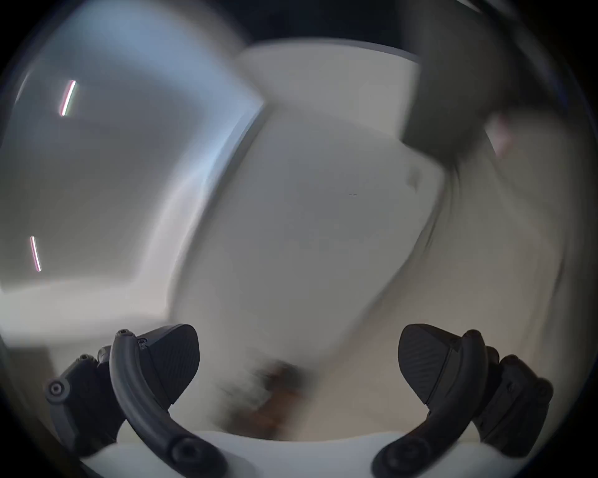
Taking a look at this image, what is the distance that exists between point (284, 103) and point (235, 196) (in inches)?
43.91

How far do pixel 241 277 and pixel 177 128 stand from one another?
5.243 ft

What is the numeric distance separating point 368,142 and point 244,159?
1.258 meters

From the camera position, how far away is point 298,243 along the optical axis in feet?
4.898

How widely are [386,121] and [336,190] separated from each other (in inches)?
29.39

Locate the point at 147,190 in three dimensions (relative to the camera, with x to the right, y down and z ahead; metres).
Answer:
(-1.462, -0.476, 1.247)

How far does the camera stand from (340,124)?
1.409 metres

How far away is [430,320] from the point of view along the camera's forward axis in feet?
1.709

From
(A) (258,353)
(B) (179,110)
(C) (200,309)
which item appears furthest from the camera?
(C) (200,309)

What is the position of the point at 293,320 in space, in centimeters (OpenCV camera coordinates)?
(-5.2, 72.2, 147.6)

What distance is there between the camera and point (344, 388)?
71.9 centimetres

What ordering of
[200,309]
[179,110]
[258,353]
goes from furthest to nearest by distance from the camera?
1. [200,309]
2. [258,353]
3. [179,110]

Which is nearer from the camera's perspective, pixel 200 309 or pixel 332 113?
pixel 332 113

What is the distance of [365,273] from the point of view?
1.316m

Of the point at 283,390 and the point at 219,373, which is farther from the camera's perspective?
the point at 219,373

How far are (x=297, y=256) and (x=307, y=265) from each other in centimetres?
11.5

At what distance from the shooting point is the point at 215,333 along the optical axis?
1734mm

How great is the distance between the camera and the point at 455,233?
630 millimetres

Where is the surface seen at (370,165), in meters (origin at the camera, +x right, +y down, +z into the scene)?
(0.596, -0.621, 1.325)

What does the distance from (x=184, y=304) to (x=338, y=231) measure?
210.1cm

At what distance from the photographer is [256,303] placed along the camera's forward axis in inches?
62.62

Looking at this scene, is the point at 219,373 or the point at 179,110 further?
the point at 219,373

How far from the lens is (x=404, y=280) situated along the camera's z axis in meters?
1.012
